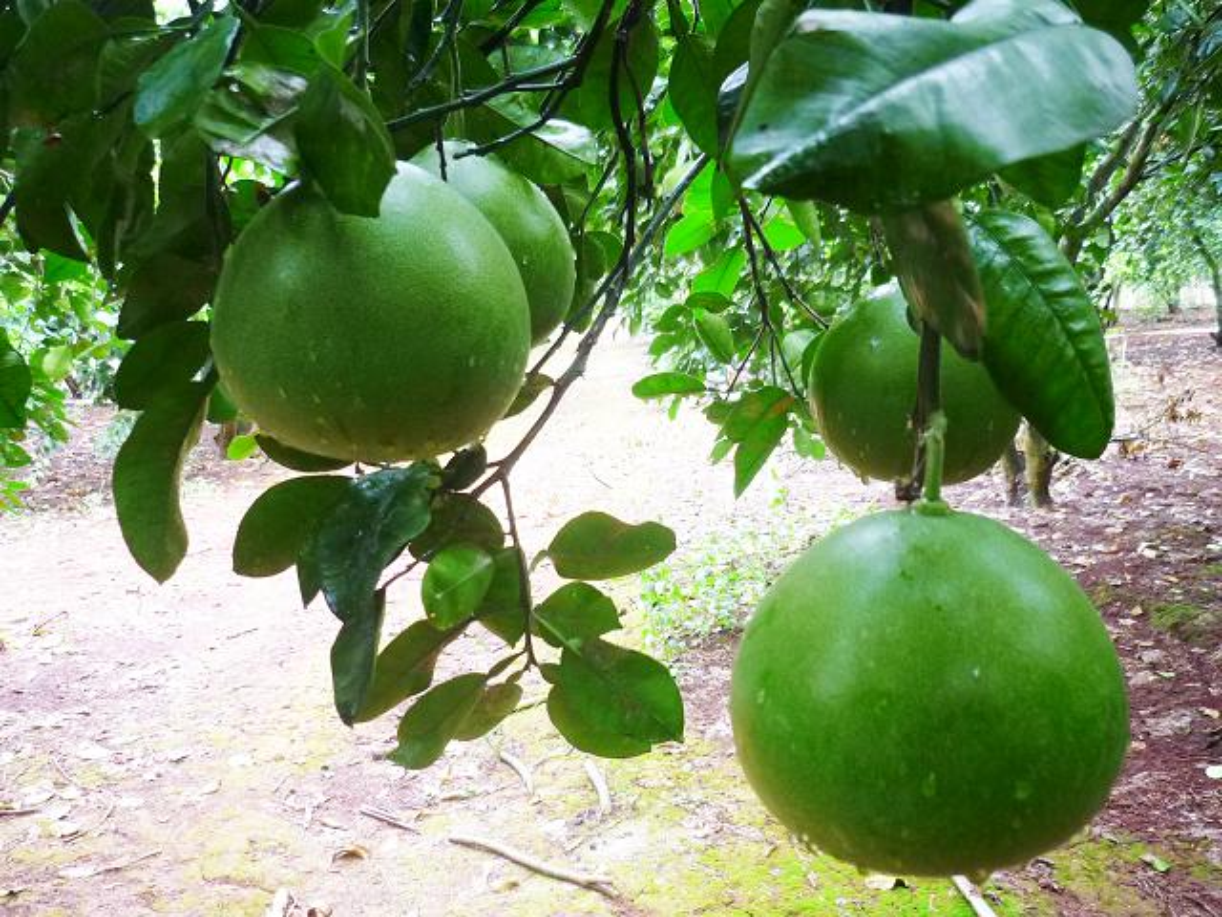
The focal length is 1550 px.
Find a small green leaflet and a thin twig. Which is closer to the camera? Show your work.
Small green leaflet: at (1043, 335), depth ≈ 67.9 cm
Thin twig: at (537, 864), depth ≈ 262.6 cm
Depths: 67.9 < 262.6
Answer: small green leaflet
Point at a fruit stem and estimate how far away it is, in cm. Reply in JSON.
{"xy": [934, 459], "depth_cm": 67.2}
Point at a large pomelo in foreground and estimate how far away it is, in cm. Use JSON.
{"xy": [930, 698], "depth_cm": 64.6}
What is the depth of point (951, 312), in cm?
59.6
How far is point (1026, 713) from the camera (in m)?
0.649
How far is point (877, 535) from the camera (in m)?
0.686
